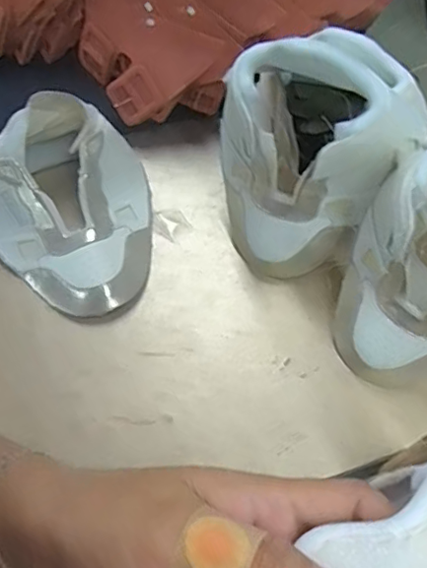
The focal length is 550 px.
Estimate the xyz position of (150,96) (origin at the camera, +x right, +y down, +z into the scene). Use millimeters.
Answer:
(-64, -189, 560)

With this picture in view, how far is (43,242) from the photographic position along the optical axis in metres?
0.513

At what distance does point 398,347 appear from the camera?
0.449m

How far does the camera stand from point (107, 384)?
48.1 centimetres

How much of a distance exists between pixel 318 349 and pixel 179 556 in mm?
343

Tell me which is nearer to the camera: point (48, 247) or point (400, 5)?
point (48, 247)

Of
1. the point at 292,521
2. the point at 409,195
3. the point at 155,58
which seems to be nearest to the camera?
the point at 292,521

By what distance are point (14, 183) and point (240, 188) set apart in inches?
8.02

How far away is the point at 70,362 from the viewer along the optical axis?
0.491m

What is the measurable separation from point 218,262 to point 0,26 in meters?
0.342

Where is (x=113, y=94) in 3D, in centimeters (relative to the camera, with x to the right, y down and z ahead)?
(-10.3, -19.7, 57.3)

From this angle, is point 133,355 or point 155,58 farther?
point 155,58

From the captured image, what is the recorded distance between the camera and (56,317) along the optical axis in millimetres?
507

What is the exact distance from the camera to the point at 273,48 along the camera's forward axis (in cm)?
41.0

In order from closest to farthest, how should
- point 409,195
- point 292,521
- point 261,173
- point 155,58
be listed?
point 292,521, point 409,195, point 261,173, point 155,58

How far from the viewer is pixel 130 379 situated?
0.483 metres

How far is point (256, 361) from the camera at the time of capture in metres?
0.486

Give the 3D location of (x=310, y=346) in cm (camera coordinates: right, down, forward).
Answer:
(8.6, 5.6, 49.4)

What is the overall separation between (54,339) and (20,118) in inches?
7.98

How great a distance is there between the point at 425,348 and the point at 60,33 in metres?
0.488

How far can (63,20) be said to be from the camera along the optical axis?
1.908 ft

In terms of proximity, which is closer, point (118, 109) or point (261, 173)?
point (261, 173)

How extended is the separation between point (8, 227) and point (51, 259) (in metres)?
0.053
